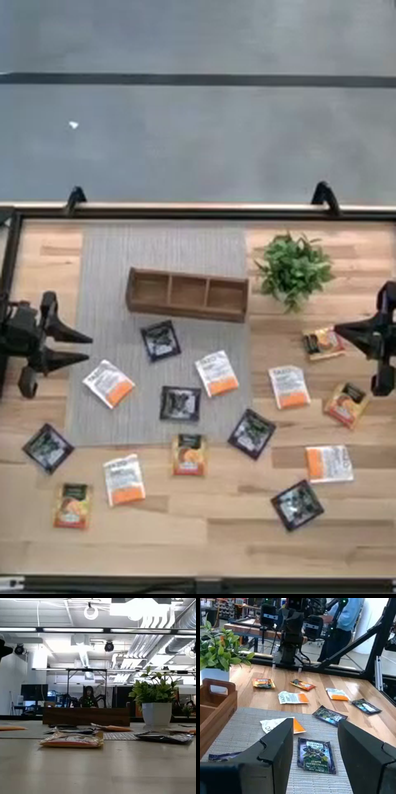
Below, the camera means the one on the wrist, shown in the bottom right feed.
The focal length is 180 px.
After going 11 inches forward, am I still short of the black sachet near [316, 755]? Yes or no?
no

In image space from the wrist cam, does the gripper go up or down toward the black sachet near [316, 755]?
down

